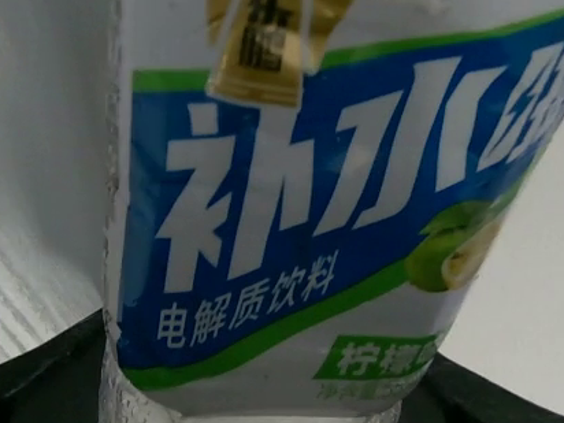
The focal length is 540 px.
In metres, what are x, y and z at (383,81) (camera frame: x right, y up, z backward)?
(0.011, 0.014, -0.059)

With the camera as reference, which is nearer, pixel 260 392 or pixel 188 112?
pixel 188 112

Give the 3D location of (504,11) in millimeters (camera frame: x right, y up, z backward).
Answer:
(23, 20, -58)

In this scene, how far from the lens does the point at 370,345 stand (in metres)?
0.079

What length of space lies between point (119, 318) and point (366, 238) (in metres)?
0.035

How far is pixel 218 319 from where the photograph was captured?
0.238ft

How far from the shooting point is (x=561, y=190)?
171mm

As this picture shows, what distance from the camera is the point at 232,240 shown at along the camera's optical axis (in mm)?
66

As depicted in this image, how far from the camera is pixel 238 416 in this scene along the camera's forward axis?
8.6cm

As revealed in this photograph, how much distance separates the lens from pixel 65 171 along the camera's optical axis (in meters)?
0.120

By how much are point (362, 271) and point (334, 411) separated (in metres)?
0.030

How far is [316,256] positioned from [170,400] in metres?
0.034

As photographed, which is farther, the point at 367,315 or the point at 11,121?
the point at 11,121

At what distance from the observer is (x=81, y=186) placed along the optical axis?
0.123 meters

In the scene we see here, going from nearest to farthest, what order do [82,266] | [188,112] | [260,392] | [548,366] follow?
[188,112], [260,392], [82,266], [548,366]

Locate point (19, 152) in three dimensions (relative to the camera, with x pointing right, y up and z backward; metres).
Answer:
(-0.056, 0.013, -0.115)

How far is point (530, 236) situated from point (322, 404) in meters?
0.121

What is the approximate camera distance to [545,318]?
205mm

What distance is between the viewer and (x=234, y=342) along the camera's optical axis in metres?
0.075

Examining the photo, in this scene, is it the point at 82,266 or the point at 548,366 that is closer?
the point at 82,266

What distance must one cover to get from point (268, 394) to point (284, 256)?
2.7cm

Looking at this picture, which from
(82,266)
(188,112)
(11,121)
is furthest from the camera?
(82,266)
